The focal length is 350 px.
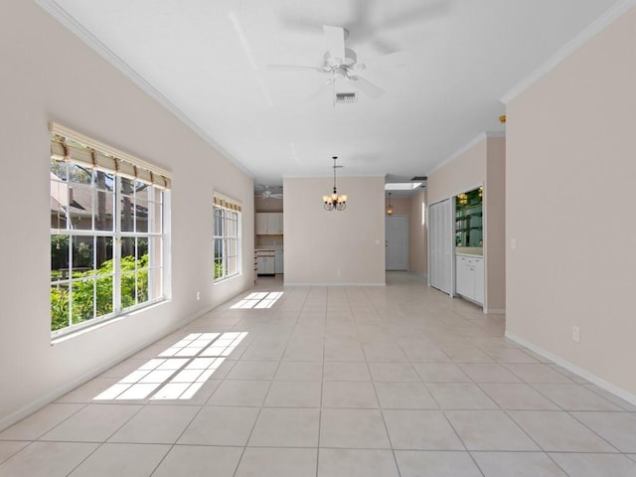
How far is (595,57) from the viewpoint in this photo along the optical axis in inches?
109

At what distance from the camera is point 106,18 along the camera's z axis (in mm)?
2633

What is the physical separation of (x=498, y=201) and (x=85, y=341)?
553 centimetres

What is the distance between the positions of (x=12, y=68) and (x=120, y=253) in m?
1.77

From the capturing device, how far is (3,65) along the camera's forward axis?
6.99 feet

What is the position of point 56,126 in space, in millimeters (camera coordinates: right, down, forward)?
(-1861, -795, 2494)

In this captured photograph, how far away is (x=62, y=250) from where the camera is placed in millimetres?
2697

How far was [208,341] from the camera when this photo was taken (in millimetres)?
3990

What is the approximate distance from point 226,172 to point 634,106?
19.0 ft

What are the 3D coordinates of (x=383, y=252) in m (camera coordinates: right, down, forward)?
(1.64, 0.36, 8.83)

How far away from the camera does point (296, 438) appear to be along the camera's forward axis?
6.70 feet

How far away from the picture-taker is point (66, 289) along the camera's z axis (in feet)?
9.00

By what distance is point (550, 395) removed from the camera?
102 inches

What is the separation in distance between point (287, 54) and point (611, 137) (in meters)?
2.68

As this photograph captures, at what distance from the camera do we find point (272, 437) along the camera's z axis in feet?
6.73

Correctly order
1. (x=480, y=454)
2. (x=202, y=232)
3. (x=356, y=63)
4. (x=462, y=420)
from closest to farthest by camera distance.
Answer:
1. (x=480, y=454)
2. (x=462, y=420)
3. (x=356, y=63)
4. (x=202, y=232)

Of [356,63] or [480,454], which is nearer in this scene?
[480,454]

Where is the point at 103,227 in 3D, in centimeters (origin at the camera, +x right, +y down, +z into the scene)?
(-199, -11, 326)

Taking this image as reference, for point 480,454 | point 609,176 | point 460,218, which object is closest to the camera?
point 480,454

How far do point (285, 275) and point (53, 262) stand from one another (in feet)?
21.2

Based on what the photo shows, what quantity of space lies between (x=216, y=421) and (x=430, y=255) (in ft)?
23.8

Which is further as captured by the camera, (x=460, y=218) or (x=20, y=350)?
(x=460, y=218)

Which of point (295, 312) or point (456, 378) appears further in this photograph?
point (295, 312)
